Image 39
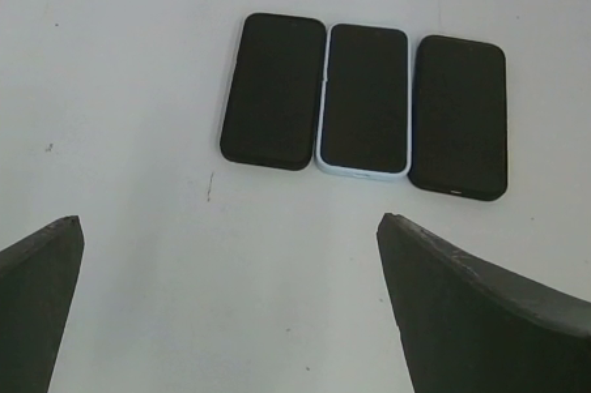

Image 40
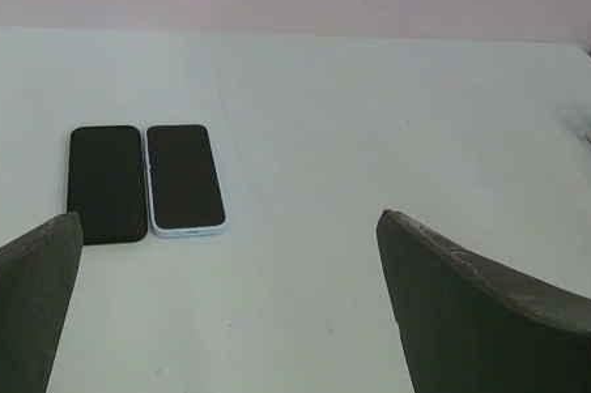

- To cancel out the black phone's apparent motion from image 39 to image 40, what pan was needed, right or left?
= left
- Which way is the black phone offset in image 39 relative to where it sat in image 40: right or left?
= right
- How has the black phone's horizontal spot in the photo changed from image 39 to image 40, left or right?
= left
